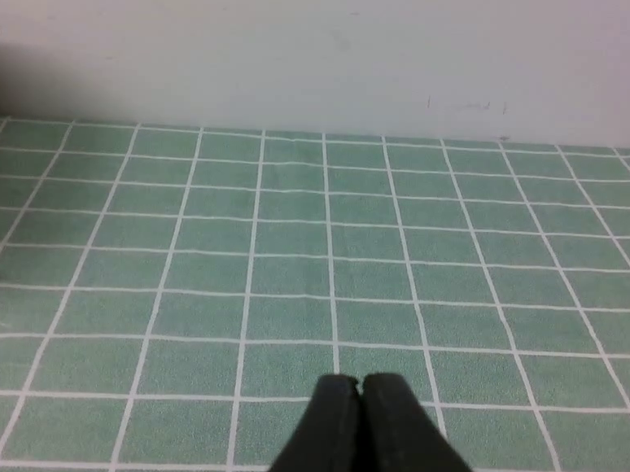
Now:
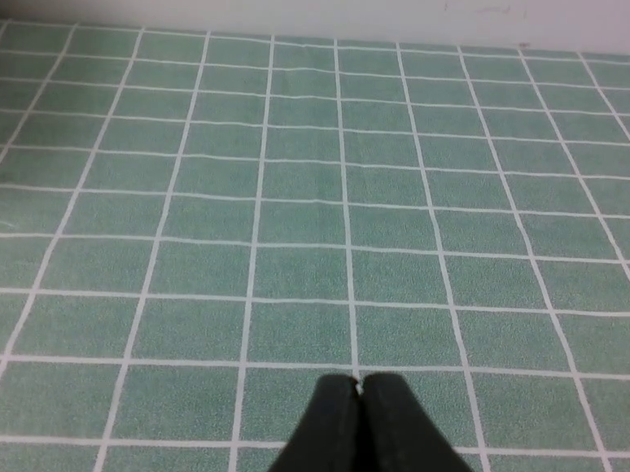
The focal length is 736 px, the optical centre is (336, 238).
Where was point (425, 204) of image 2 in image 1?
[410, 298]
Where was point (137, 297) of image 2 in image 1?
[125, 398]
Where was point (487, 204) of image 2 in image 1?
[470, 298]
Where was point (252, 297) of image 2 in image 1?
[240, 396]
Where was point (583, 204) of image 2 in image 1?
[563, 297]
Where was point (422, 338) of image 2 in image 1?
hidden
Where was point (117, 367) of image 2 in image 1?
out of view
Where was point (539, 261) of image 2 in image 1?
[522, 356]
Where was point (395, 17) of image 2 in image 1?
[381, 113]
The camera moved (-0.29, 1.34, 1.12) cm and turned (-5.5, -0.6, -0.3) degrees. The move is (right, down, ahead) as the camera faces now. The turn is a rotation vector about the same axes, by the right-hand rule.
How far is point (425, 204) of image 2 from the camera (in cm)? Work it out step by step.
Same point in image 1: (410, 298)
Lens distortion: small
With the camera's turn undone = (410, 298) rotated by (5.5, 0.6, 0.3) degrees = (417, 228)
Shift in y = 228 - 204 = 24 px
Pixels from centre = 228 - 238 = -10 px
Depth = (focal length * move down - pixels from centre * move ahead) / shift = (736 * 1.34 - (-10) * 1.12) / 24 = (986.24 - (-11.2)) / 24 = 997.44 / 24 = 41.6 cm
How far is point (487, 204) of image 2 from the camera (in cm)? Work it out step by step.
Same point in image 1: (470, 298)
Lens distortion: small
With the camera's turn undone = (470, 298) rotated by (5.5, 0.6, 0.3) degrees = (477, 228)
Shift in y = 228 - 204 = 24 px
Pixels from centre = 228 - 238 = -10 px
Depth = (focal length * move down - pixels from centre * move ahead) / shift = (736 * 1.34 - (-10) * 1.12) / 24 = (986.24 - (-11.2)) / 24 = 997.44 / 24 = 41.6 cm
